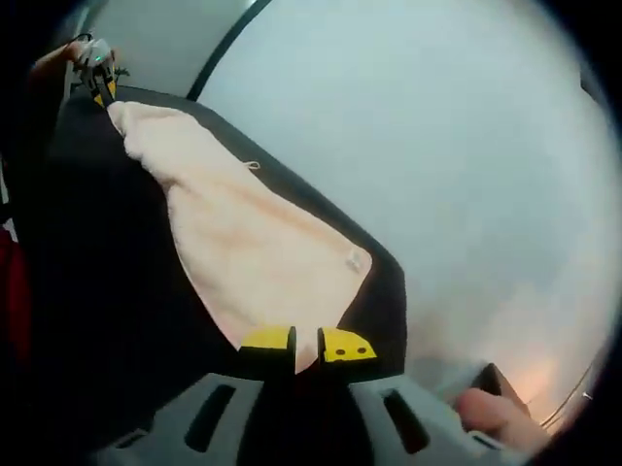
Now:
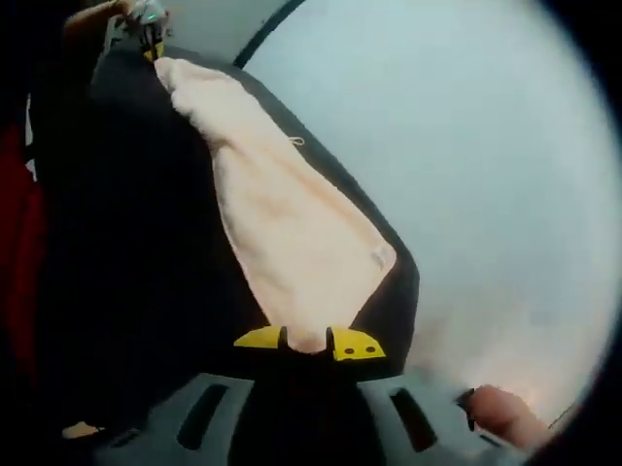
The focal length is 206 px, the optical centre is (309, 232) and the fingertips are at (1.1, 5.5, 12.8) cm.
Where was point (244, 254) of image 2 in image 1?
[203, 289]
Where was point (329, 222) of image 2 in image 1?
[291, 240]
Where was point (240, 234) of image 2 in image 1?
[195, 269]
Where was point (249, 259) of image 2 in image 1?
[208, 293]
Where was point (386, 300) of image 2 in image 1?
[372, 301]
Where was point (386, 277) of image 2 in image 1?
[365, 280]
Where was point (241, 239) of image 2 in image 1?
[197, 274]
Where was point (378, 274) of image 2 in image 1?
[356, 278]
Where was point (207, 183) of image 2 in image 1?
[162, 223]
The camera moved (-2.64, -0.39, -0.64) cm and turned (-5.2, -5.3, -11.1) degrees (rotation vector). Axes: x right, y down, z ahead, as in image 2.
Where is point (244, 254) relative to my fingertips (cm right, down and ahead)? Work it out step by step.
Match in image 1: (203, 289)
Lens distortion: too large to triangulate
Depth ~ 17.7 cm
Right of the camera ~ -5.8 cm
Down from the camera ~ 2.0 cm
Offset = (right, down, depth) - fingertips = (-5.8, 2.0, 17.7) - (1.1, 5.5, 12.8) = (-6.9, -3.5, 4.9) cm
Between the fingers? no
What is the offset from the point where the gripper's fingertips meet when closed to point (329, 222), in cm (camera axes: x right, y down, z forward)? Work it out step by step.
Match in image 1: (291, 240)
Lens distortion: small
With the camera's turn undone = (291, 240) rotated by (5.2, 5.3, 11.1) degrees = (311, 220)
Parallax in x = 311 - 329 = -18 px
Pixels from centre = 311 - 309 = 2 px
Depth = (focal length * move right - pixels from centre * move ahead) / parallax = (206 * (-2.64) - 2 * (-0.64)) / (-18) = (-543.84 - (-1.28)) / (-18) = -542.56 / (-18) = 30.1 cm
Right of the camera = (x - centre x) * depth / focal length = (329 - 309) * 30.1 / 206 = 2.9 cm
Down from the camera = (y - centre y) * depth / focal length = (222 - 232) * 30.1 / 206 = -1.5 cm
Offset = (right, down, depth) - fingertips = (2.9, -1.5, 30.1) - (1.1, 5.5, 12.8) = (1.8, -7.0, 17.3) cm
Between the fingers? no
